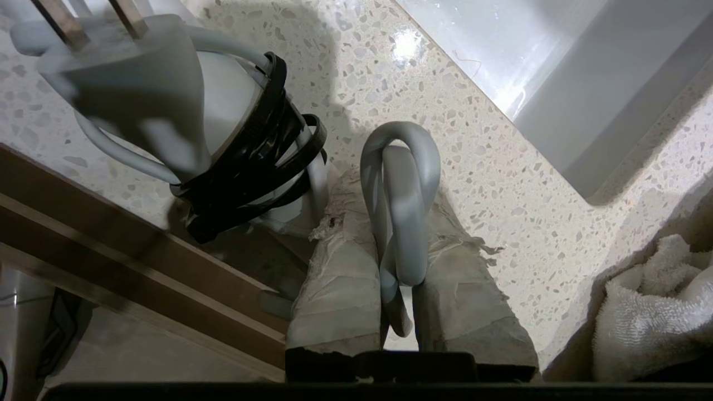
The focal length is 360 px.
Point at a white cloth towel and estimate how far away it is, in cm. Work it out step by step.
Pixel: (654, 319)
Opposite edges: (652, 255), (652, 372)
Apparent span = 372 - 255 = 117 px
Physical span ~ 6.6 cm
Depth = focal length * physical span / apparent span = 360 * 6.6 / 117 = 20.3 cm
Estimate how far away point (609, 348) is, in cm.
20.8
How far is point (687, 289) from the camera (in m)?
0.186
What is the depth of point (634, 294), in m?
0.193
